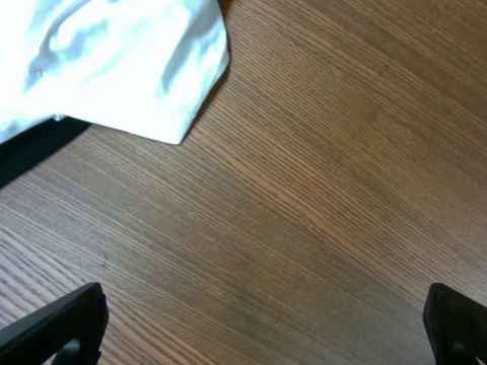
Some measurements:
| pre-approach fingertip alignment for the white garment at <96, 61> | left: 10.0 cm / up: 5.2 cm |
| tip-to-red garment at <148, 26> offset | not in the image |
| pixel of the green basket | not in frame |
